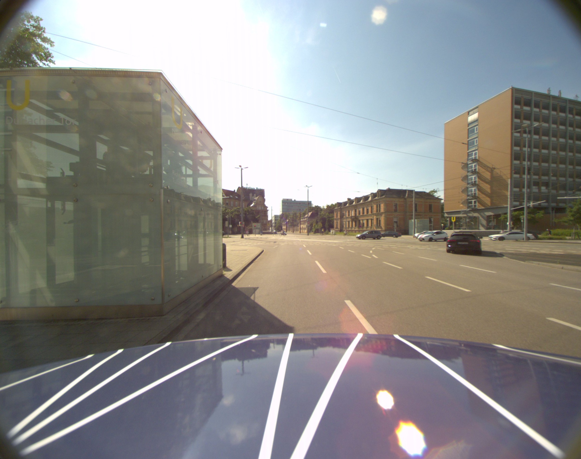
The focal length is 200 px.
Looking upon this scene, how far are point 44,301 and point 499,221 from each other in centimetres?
8486

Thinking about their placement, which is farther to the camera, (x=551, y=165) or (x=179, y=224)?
(x=551, y=165)

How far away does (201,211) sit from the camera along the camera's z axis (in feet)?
16.8

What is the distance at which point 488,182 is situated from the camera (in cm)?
5765

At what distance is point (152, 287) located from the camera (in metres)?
3.39

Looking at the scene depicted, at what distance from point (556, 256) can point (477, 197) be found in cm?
6264

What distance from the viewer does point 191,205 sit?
15.3 feet

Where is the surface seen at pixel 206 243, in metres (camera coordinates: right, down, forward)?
(-2.30, 0.30, 5.48)

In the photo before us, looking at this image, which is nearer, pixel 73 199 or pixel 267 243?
pixel 73 199

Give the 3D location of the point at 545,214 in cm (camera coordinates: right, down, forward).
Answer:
(6193, -426, 4980)

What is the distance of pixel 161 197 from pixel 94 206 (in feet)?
3.40

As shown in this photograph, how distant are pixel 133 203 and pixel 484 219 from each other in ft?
265

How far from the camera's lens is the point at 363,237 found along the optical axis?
33.6m

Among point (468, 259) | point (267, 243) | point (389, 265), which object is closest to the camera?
point (389, 265)

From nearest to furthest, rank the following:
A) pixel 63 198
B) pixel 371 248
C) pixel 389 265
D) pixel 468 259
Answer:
pixel 63 198, pixel 389 265, pixel 468 259, pixel 371 248

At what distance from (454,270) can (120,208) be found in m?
10.8

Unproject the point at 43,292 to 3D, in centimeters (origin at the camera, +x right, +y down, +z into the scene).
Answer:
(-404, 99, 332)

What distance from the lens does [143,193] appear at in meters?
3.36

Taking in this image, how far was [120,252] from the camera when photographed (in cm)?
338

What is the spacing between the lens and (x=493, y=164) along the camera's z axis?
5651 cm

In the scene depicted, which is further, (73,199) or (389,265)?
(389,265)

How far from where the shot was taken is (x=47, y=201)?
10.8 feet

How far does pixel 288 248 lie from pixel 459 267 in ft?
40.6
